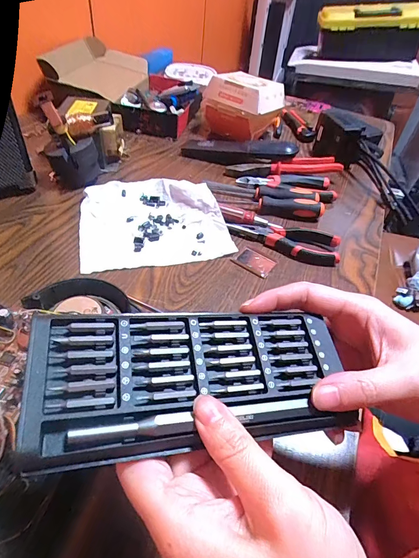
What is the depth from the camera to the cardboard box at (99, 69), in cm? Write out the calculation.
Edge pixels: (39, 56), (146, 88)
True size across the line of sight ≈ 25.2 cm
Size in the image = √((146 - 39)² + (88 - 56)²) = 112 px
Focal length ≈ 340 px
Depth = focal length × true size / size in the image = 340 × 25.2 / 112 = 76.5 cm
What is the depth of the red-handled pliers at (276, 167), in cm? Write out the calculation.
Edge pixels: (224, 170), (343, 165)
True size across the line of sight ≈ 20.3 cm
Size in the image = √((343 - 224)² + (170 - 165)²) = 119 px
Depth = focal length × true size / size in the image = 340 × 20.3 / 119 = 58.0 cm
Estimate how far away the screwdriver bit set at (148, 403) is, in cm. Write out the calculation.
Edge pixels: (19, 410), (359, 412)
True size across the line of sight ≈ 16.4 cm
Size in the image = √((359 - 19)² + (412 - 410)²) = 340 px
Depth = focal length × true size / size in the image = 340 × 16.4 / 340 = 16.4 cm
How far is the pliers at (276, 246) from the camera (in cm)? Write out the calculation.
Edge pixels: (226, 225), (338, 263)
True size across the line of sight ≈ 16.0 cm
Size in the image = √((338 - 226)² + (263 - 225)²) = 118 px
Depth = focal length × true size / size in the image = 340 × 16.0 / 118 = 46.1 cm
